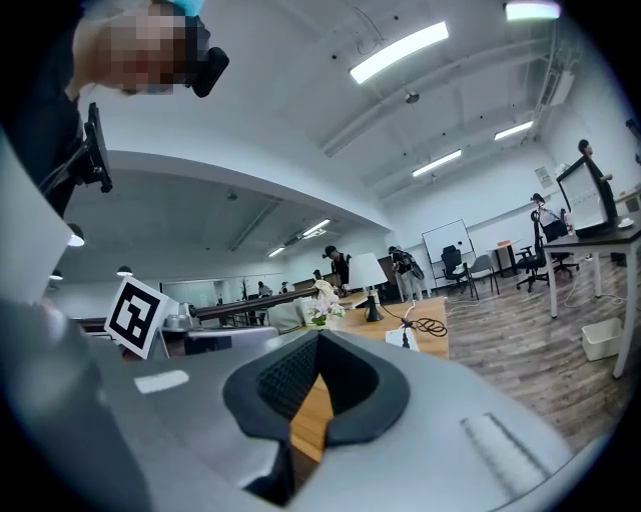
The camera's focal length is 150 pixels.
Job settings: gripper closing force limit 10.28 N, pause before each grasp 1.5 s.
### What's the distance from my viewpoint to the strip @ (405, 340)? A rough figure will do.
0.3 m

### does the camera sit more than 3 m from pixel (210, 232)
yes

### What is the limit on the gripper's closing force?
The gripper's closing force is limited to 10.28 N.

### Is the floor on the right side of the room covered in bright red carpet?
No, it's greyish-brown wood-look flooring.

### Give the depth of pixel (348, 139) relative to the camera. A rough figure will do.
2.3 m

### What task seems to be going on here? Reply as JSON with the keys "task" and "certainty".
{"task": "using a hand-held gripper near a wooden table with a lamp and a cable; the exact goal is not clear", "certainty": "low"}

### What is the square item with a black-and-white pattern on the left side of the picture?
It is a printed square marker, like the tags cameras use for tracking.

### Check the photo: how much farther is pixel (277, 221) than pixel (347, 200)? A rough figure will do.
2.0 m

